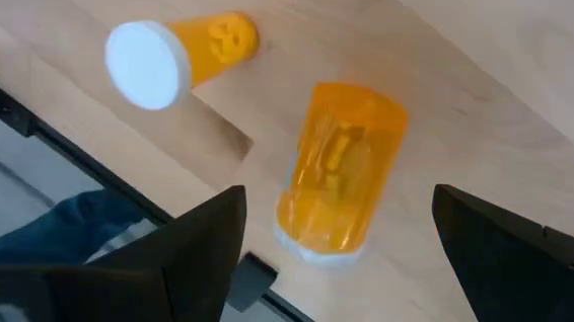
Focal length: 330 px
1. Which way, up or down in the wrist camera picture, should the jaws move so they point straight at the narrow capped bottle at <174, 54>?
Up.
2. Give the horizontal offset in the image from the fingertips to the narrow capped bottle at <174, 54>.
5 centimetres to the left.
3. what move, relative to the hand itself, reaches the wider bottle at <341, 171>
0 centimetres to the right; 0 centimetres up; 2 centimetres forward.
